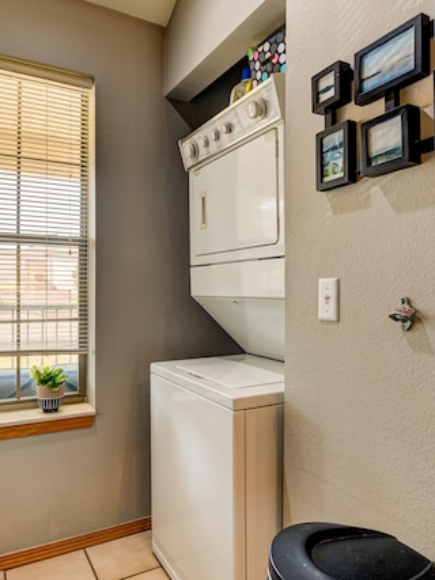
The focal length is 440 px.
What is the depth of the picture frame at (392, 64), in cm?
103.2
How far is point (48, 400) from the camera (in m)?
2.096
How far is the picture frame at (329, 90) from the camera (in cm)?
120.7
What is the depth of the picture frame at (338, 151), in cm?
121.2
